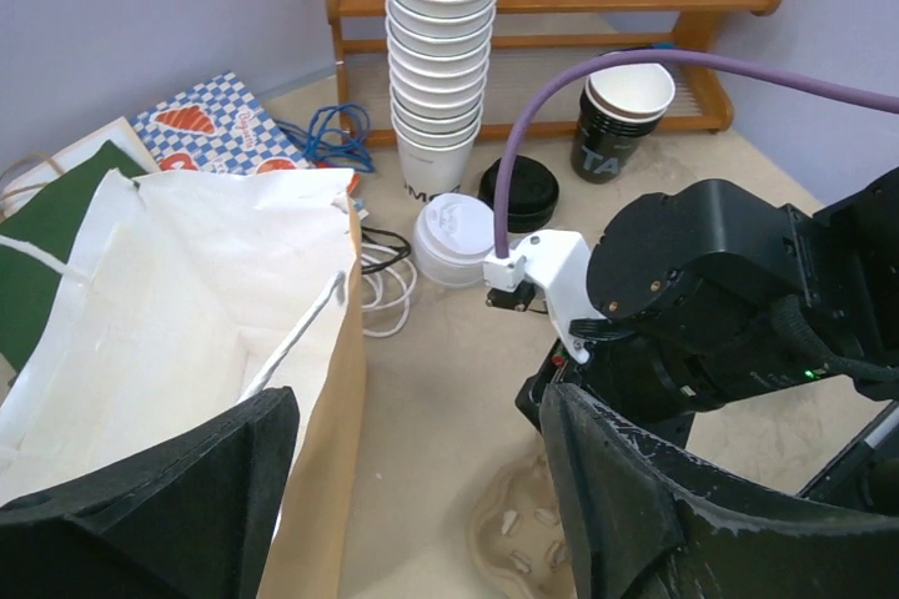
[request] sideways move needed to align with the white-lidded cup in cm?
[reply] 1.1cm to the right.
[request] sideways move needed to align with the brown paper bag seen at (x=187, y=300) in cm?
[reply] 16.3cm to the left.
[request] Determine if the end effector, advanced 7cm along its pointing direction, would still be short of the brown paper bag. Answer yes or no.
[reply] Yes.
[request] Along the approach vector, what's the offset from the TCP to the white-lidded cup in cm?
[reply] About 32.9cm.
